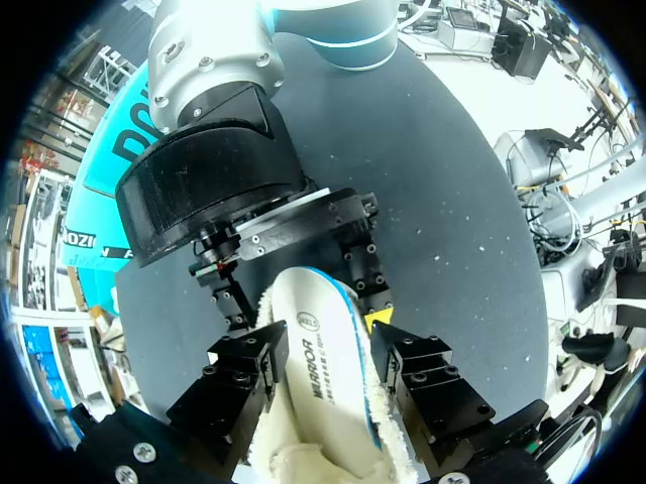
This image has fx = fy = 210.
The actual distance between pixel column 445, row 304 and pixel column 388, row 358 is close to 9.2 centimetres.
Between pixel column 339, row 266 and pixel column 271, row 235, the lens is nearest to pixel column 271, row 235.
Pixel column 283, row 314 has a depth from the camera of 12.8 centimetres.
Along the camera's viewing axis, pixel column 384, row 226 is 16.8 centimetres out.
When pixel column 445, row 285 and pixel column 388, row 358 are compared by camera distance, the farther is pixel column 445, row 285.
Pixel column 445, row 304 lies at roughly 14.8 centimetres from the camera.
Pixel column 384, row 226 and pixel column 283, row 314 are 10.2 centimetres apart.
